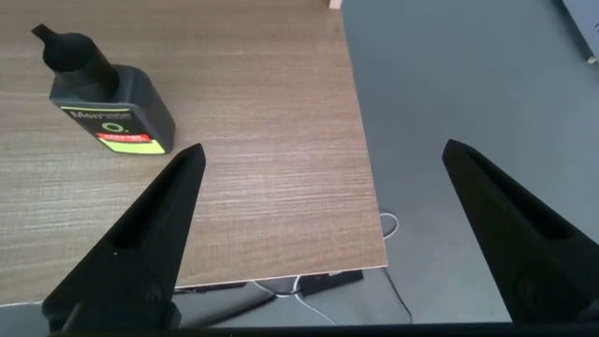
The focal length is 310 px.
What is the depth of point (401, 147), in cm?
117.6
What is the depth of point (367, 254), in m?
0.315
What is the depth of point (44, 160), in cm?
30.8
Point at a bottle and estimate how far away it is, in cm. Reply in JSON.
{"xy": [105, 94], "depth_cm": 22.2}
